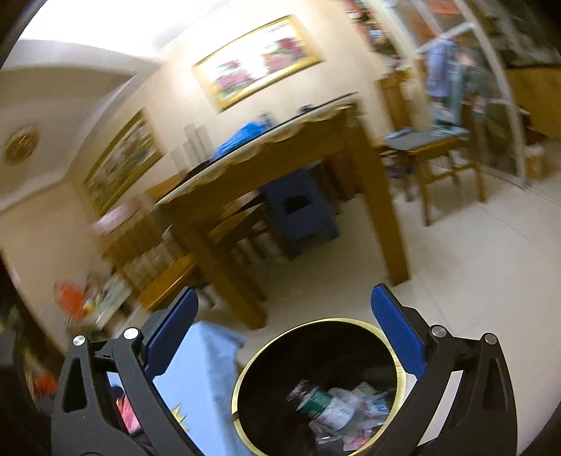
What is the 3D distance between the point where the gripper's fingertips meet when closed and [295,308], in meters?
0.982

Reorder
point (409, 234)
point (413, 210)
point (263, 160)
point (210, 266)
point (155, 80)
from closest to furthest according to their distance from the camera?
1. point (263, 160)
2. point (210, 266)
3. point (409, 234)
4. point (413, 210)
5. point (155, 80)

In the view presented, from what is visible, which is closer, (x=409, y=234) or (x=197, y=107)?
(x=409, y=234)

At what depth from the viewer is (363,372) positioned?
0.312 meters

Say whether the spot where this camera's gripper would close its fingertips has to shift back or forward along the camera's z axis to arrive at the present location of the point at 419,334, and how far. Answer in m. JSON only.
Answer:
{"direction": "back", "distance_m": 0.066}

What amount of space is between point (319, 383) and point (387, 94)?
1.915m

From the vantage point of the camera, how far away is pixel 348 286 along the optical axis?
988mm

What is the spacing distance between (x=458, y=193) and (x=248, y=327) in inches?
61.05

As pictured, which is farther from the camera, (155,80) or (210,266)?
(155,80)

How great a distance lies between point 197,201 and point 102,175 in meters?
3.013

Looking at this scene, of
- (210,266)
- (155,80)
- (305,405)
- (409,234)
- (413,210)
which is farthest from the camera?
(155,80)

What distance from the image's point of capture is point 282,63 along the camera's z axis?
1727 millimetres

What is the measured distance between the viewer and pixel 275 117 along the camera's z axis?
1981 mm

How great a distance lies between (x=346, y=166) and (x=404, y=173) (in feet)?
2.214

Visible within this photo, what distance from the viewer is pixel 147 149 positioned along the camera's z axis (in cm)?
218.3

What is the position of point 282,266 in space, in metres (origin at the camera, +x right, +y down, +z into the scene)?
(-0.011, 0.282, 1.475)

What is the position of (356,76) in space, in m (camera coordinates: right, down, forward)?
(0.740, -1.509, 1.719)

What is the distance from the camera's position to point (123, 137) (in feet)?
6.954

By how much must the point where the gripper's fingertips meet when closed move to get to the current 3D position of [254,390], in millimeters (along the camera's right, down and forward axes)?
(-49, 239, 151)

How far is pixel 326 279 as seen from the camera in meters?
1.118

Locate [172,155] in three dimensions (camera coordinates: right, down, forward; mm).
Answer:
(-1305, -823, 2204)

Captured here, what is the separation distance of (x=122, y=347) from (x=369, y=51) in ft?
8.491

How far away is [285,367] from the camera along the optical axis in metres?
0.326

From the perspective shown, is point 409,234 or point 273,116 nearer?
point 409,234

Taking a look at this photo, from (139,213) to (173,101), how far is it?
1606 mm

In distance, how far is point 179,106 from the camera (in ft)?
6.447

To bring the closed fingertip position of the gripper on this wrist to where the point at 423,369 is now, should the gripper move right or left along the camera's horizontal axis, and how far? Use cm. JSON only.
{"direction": "right", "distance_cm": 4.9}
